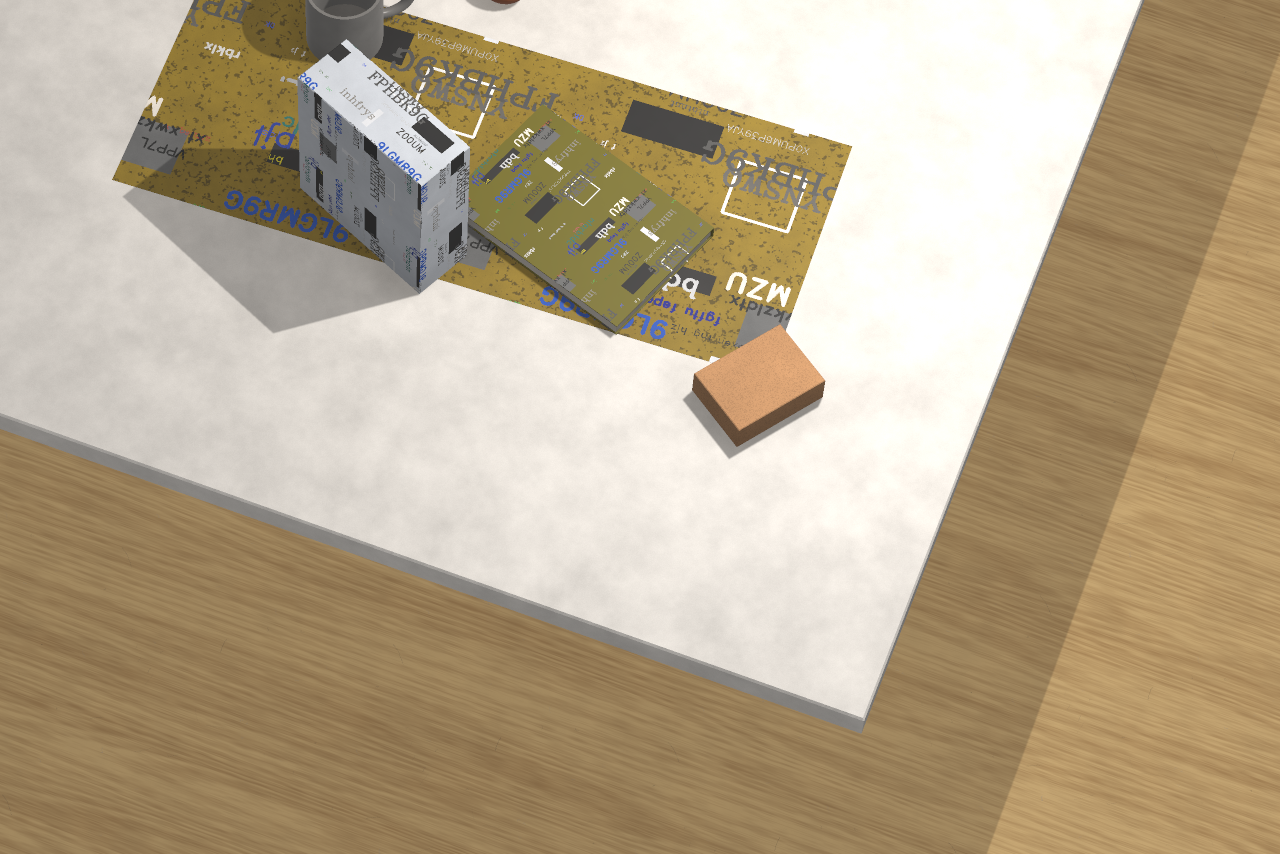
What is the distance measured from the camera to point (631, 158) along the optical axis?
4.510 meters

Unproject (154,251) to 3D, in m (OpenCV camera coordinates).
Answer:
(-0.461, -0.167, 4.432)

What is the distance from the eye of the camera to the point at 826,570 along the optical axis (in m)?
4.299

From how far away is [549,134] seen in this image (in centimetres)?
450.0

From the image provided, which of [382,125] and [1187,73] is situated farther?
[1187,73]

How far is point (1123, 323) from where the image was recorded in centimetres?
535.9

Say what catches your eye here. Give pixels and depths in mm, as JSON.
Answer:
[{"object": "book", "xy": [582, 219], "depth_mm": 4455}]

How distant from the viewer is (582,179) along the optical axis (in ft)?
14.688

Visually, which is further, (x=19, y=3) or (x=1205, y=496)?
(x=1205, y=496)

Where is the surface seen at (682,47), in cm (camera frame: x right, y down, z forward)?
(4.2, -37.2, 457.6)

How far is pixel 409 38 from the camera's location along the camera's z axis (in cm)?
456.5

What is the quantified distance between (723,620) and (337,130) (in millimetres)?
577

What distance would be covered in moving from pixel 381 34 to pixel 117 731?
924 millimetres

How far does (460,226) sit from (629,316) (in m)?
0.182

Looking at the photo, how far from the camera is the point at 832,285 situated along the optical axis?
4.451 meters

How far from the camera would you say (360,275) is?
4.430m

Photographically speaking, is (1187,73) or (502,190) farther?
(1187,73)

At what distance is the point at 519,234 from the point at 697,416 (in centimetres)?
25.2
